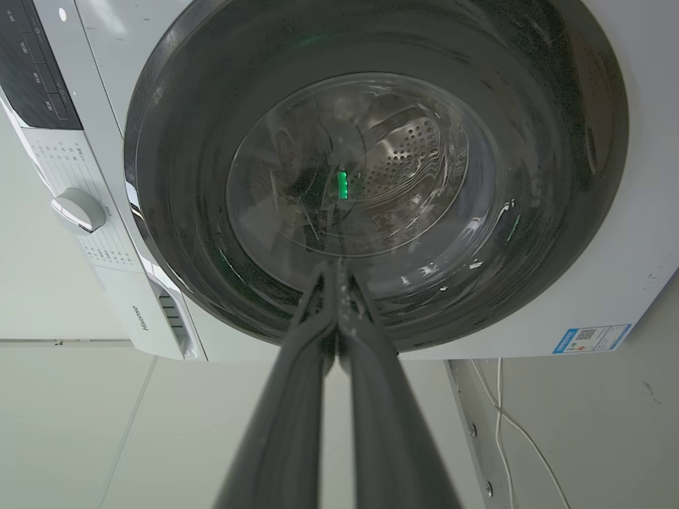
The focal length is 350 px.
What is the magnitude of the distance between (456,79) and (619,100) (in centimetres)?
15.4

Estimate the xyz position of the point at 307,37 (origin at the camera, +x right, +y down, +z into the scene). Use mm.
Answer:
(-25, -166, 260)

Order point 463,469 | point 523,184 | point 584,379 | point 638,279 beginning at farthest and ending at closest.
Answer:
point 463,469 → point 584,379 → point 638,279 → point 523,184

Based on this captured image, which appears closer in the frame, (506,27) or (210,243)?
(506,27)

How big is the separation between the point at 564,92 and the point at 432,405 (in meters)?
1.294

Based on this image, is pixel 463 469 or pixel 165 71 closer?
pixel 165 71

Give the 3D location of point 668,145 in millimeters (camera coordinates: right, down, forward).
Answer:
(369, -122, 382)

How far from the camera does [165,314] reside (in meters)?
0.496

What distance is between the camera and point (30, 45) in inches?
12.48

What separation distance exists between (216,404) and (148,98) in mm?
1297

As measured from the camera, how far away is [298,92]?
0.982ft

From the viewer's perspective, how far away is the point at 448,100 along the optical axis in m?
0.314

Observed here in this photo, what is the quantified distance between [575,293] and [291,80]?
0.492m

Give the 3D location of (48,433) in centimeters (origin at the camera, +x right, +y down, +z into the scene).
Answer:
(-109.0, 67.1, 123.1)

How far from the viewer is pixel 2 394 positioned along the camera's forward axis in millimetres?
1339

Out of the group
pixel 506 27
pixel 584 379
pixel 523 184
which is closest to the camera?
pixel 506 27

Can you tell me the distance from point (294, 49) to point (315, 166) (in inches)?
5.78

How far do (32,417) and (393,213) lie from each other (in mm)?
1652

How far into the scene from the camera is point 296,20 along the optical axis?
0.249m

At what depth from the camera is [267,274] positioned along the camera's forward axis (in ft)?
1.497

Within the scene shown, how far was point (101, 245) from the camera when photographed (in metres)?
0.430

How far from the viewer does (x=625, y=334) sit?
1.942 feet

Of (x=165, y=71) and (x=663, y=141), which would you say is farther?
(x=663, y=141)
